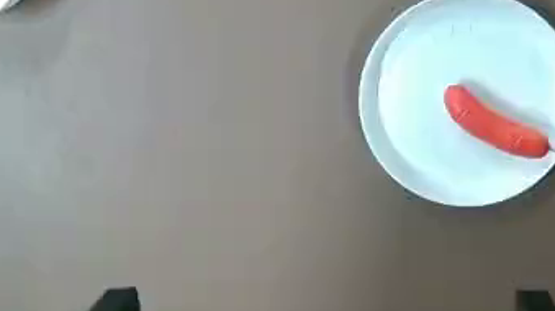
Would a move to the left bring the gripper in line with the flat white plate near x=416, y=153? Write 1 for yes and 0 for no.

0

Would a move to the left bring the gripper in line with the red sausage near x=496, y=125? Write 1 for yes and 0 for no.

0

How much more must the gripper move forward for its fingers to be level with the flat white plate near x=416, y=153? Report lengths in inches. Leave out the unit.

15.5

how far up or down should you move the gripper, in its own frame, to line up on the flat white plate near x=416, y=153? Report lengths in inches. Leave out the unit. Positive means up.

-2.4

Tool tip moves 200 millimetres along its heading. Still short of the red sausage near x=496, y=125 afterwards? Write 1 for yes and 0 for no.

1

